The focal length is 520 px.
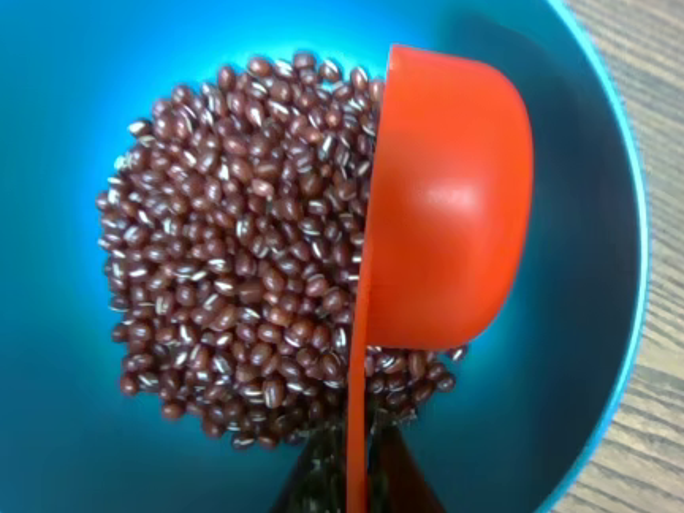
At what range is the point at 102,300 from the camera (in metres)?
0.167

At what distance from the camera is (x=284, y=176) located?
156 mm

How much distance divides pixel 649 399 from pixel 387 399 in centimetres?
11.9

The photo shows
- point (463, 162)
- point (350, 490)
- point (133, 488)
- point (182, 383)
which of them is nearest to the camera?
point (350, 490)

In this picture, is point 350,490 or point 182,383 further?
point 182,383

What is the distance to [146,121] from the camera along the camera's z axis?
164 mm

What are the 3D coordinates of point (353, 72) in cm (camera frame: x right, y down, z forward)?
(0.4, -5.8, 16.2)

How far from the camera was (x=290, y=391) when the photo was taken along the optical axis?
0.515 feet

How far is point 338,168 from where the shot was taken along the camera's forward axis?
15.6cm

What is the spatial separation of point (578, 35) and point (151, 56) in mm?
115

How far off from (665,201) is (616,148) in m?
0.123

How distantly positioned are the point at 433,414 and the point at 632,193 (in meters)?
0.089

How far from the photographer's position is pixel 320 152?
156 mm

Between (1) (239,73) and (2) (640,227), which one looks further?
(1) (239,73)

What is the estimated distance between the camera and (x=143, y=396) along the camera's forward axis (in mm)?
165

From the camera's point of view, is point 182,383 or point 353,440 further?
point 182,383

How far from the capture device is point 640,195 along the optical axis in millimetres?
100

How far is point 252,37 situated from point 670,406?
21.0 cm

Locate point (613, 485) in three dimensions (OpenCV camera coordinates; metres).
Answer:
(0.111, 0.094, 0.203)

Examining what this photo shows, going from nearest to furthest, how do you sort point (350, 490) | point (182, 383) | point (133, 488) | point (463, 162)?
point (350, 490)
point (463, 162)
point (133, 488)
point (182, 383)

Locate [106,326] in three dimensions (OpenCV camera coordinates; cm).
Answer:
(-7.4, 2.2, 16.6)

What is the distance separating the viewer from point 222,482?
0.503ft
